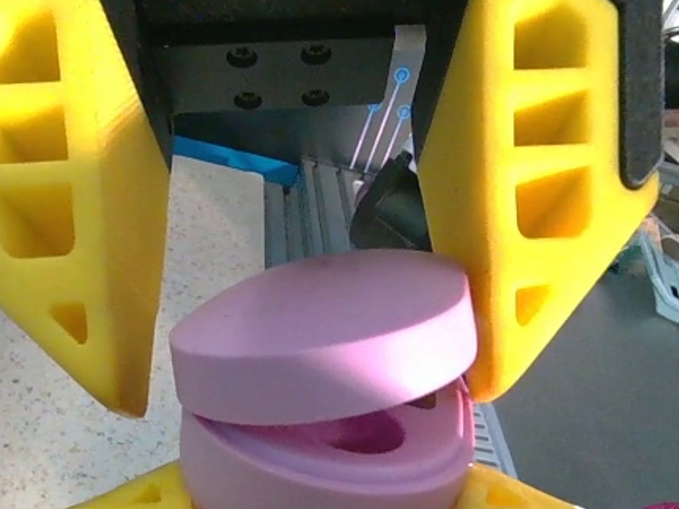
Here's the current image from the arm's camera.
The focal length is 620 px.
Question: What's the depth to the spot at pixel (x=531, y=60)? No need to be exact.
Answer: Roughly 0.10 metres.

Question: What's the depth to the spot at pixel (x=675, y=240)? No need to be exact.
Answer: Roughly 0.84 metres.

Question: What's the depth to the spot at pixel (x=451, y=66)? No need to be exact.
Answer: Roughly 0.11 metres.

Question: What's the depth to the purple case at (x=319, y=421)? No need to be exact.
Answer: Roughly 0.06 metres.

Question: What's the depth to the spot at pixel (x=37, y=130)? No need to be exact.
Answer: Roughly 0.09 metres.

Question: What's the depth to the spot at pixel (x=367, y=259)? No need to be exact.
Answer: Roughly 0.10 metres.

